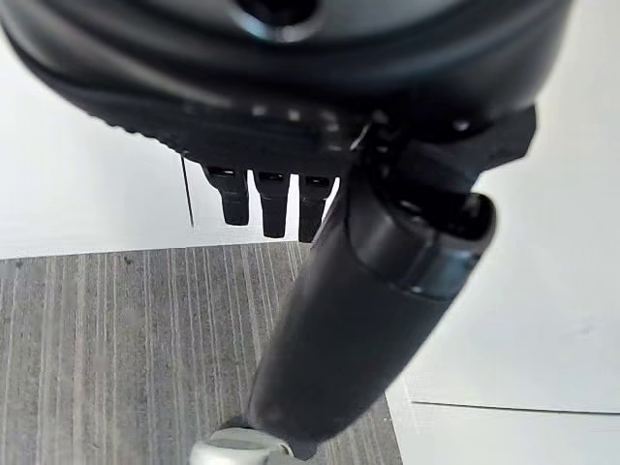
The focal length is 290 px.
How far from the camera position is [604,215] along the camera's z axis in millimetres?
277

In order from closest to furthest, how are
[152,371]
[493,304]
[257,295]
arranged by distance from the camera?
1. [493,304]
2. [152,371]
3. [257,295]

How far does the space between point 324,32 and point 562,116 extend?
1.218ft

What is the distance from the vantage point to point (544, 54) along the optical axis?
0.148 ft

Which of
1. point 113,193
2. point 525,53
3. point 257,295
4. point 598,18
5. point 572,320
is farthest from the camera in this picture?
point 257,295

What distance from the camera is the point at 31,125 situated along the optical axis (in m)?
0.34

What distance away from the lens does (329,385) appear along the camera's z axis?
0.195 ft

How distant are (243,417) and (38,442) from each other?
1.145 ft

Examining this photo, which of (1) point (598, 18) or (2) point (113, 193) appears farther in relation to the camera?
(2) point (113, 193)

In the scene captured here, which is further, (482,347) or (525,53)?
(482,347)

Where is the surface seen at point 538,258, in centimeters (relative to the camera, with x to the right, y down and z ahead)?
(25.0, 1.7, 34.2)

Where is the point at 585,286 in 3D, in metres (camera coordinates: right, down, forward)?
(0.269, 0.044, 0.300)

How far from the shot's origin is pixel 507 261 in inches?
14.93

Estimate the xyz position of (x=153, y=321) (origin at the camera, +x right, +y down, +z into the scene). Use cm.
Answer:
(-35.2, 16.0, 60.5)

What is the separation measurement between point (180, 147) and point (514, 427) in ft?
1.70

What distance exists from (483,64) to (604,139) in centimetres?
33.4

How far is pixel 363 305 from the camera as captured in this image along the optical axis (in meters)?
0.06

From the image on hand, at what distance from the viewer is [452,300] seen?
0.06 m

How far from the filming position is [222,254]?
2.325 feet

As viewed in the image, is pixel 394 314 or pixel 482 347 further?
pixel 482 347

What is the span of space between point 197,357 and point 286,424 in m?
0.62

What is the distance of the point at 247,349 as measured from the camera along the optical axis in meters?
0.64

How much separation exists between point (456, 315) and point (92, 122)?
1.879 feet
